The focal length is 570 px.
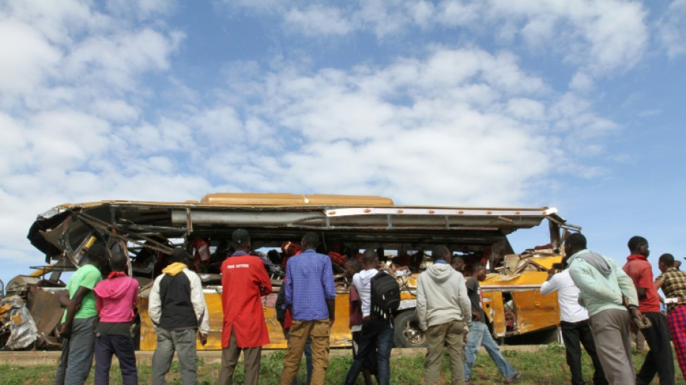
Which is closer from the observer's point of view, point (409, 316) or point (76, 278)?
point (76, 278)

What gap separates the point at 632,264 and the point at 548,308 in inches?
150

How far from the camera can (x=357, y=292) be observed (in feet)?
21.9

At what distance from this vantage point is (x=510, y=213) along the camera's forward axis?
1086 centimetres

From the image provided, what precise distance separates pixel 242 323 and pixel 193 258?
5491 mm

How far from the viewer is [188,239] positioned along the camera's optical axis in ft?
36.3

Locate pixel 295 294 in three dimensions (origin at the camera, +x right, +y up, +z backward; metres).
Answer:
(-0.49, -1.06, -5.96)

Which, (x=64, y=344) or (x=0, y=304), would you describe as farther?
(x=0, y=304)

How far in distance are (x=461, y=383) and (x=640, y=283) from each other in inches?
94.1

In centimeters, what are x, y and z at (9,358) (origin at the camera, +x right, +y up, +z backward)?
(-500, -249, -856)

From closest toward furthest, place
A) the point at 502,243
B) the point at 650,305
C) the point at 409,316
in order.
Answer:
the point at 650,305 → the point at 409,316 → the point at 502,243

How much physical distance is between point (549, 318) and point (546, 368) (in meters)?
2.44

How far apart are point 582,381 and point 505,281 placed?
3.57 m

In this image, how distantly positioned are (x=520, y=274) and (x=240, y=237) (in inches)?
246

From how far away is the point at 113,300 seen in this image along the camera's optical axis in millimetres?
5848

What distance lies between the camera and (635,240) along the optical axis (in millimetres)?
6695

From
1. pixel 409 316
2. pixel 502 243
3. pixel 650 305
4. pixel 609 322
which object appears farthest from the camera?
pixel 502 243

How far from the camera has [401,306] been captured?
968 cm

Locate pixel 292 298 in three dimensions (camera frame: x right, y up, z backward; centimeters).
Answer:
(-53, -112, -602)

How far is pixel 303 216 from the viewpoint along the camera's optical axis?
1044 cm

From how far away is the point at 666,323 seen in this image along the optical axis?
656 centimetres

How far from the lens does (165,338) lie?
591cm

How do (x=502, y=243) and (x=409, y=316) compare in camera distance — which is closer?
(x=409, y=316)
